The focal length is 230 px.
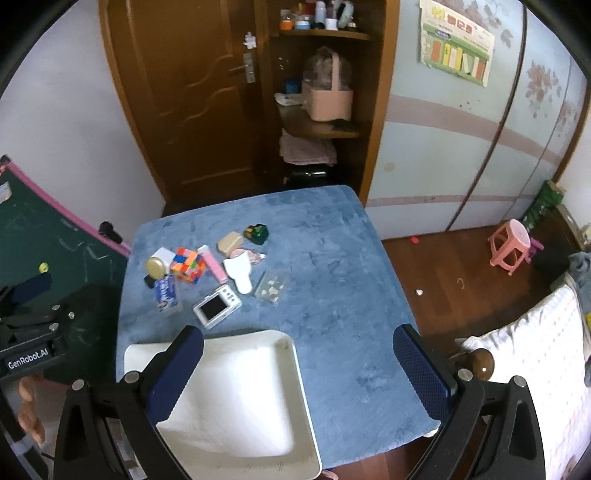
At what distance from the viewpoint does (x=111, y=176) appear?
81.4cm

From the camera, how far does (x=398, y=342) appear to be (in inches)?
4.00

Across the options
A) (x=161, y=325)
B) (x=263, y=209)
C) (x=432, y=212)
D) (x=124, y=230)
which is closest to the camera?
(x=161, y=325)

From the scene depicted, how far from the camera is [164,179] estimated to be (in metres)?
1.330

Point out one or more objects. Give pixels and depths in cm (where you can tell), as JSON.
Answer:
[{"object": "empty white tray", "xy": [236, 398], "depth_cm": 33.9}, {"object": "bed", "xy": [535, 354]}, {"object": "colour cube", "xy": [187, 265], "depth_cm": 42.8}, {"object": "pink stool", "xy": [511, 247]}]

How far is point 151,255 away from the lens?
50.9 centimetres

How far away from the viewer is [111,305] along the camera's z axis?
1.681ft

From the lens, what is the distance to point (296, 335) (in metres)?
0.404

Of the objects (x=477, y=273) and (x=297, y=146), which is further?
(x=477, y=273)

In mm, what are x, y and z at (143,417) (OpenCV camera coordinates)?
(-48, 48, 45)

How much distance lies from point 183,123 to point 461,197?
5.647ft

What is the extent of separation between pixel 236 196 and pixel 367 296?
4.512 ft

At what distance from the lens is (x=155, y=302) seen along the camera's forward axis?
0.438 m

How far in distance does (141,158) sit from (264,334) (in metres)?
1.447

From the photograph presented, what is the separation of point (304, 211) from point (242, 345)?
355 millimetres

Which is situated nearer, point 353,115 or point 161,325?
point 161,325

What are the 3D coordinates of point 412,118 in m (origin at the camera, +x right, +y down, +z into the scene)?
(0.427, -0.536, 0.656)

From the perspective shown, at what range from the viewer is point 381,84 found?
0.529 m
